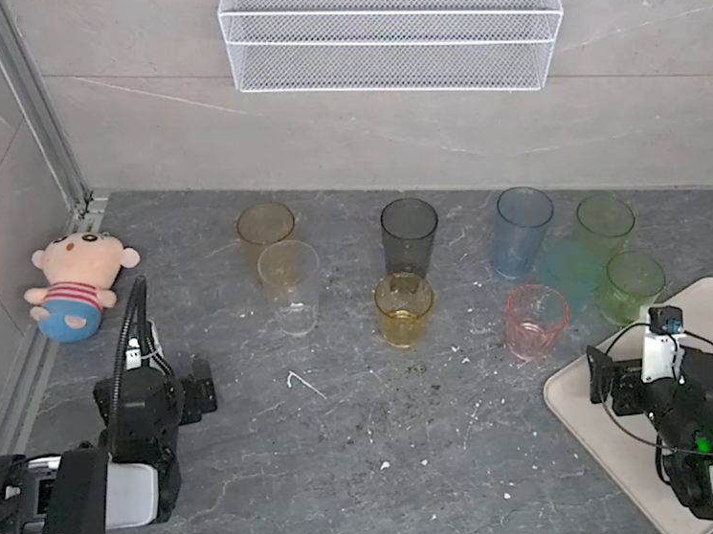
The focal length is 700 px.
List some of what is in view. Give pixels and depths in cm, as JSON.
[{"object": "dark grey smoked glass", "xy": [408, 225], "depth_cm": 100.2}, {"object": "blue glass", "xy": [523, 213], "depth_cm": 102.3}, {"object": "clear transparent glass", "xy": [287, 268], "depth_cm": 102.8}, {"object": "pink glass", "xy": [534, 318], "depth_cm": 106.1}, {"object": "teal glass", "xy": [573, 265], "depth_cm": 104.8}, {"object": "tall green glass", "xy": [609, 227], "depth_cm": 100.3}]
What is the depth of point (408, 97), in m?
1.116
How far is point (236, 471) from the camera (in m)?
0.913
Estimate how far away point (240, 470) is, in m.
0.914
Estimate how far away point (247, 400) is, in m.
0.976
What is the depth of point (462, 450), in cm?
93.0
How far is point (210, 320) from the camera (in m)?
1.065
